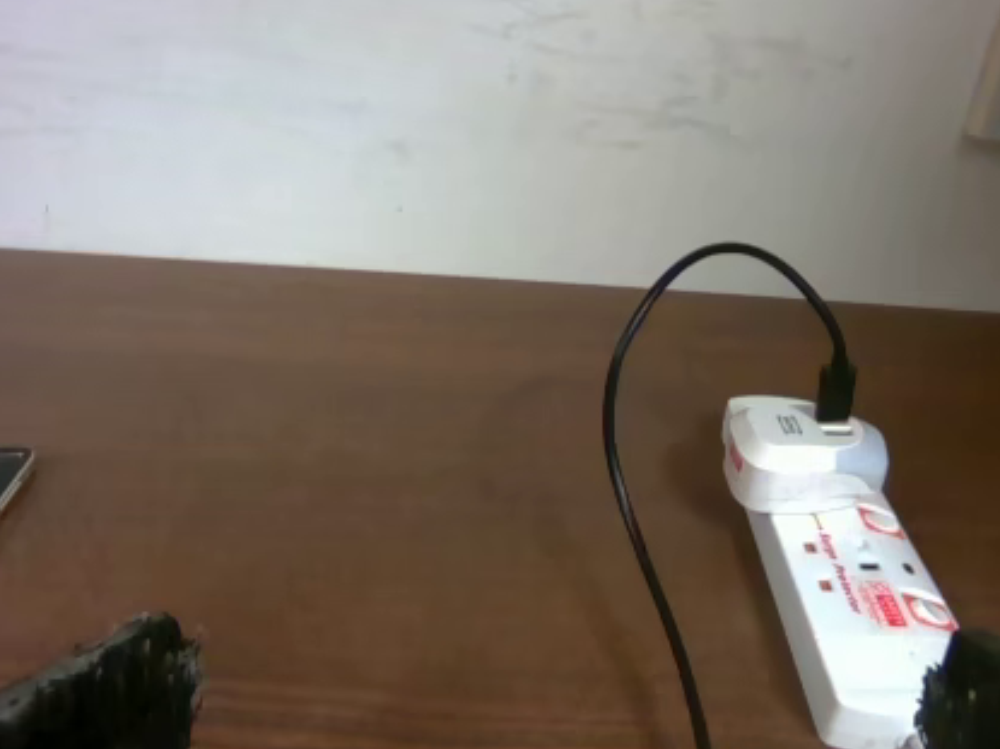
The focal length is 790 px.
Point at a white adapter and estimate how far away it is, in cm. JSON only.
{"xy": [868, 617], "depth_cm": 30.0}
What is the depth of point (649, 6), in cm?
52.8
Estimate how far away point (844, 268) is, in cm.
62.8
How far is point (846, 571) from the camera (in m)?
0.321
